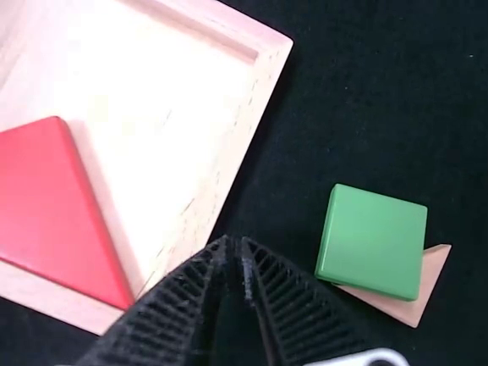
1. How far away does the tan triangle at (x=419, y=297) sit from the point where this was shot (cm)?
14.3 cm from the camera.
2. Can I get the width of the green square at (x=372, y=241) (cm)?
Around 3.6 cm, I'd say.
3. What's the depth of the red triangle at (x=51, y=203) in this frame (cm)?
12.9 cm or so.
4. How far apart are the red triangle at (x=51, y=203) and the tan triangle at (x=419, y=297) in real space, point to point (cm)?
13.4 cm
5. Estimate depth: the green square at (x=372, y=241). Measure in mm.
Roughly 135 mm.
